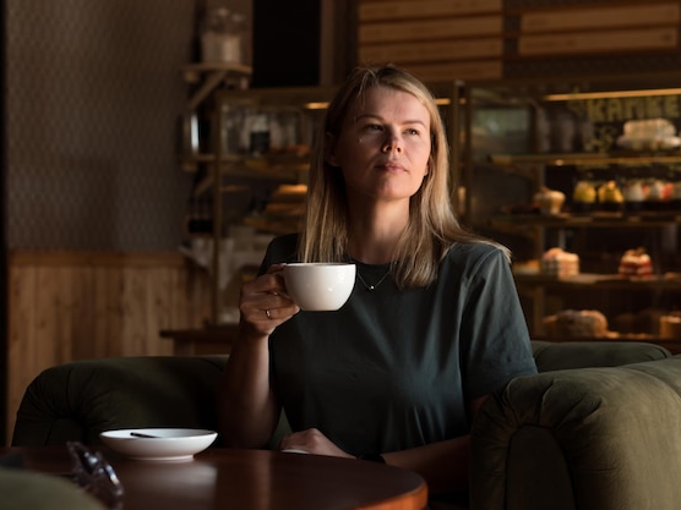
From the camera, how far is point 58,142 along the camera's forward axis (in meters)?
6.82

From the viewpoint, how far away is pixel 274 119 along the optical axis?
5990 mm

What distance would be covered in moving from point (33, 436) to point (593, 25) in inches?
210

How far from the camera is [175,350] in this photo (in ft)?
19.9

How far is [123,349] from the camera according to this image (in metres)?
7.21

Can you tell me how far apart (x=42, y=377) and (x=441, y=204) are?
0.86 meters

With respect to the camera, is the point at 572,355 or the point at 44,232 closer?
the point at 572,355

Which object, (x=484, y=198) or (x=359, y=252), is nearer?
(x=359, y=252)

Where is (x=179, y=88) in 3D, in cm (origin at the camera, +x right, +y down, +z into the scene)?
(-98, -101, 770)

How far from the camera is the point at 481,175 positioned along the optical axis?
18.5ft

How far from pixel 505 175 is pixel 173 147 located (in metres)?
2.68

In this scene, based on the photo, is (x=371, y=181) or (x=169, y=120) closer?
(x=371, y=181)

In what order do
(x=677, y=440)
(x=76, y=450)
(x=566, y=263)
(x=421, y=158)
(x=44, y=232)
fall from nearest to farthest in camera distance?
(x=76, y=450), (x=677, y=440), (x=421, y=158), (x=566, y=263), (x=44, y=232)

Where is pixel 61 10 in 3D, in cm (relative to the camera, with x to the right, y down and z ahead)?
(-151, -133, 686)

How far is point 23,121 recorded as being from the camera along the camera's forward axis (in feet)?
21.7

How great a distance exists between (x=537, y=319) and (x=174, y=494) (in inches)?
165

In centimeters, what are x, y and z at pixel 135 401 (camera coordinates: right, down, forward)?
(-40, 29, 248)

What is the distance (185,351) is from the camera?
19.9 feet

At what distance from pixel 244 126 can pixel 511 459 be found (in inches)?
170

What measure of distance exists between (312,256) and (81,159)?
4.70 metres

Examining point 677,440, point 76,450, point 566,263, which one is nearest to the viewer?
point 76,450

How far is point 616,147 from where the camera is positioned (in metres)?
5.35

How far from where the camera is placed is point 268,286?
2.06 metres
